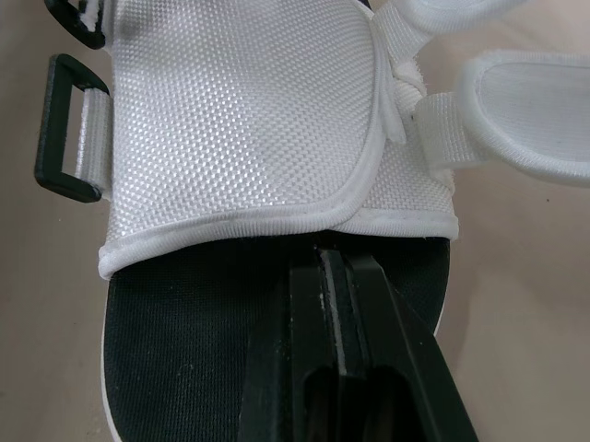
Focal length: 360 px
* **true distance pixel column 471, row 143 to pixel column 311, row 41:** 0.05 m
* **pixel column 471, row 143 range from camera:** 0.09 m
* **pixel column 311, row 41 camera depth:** 0.10 m
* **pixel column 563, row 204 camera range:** 0.14 m
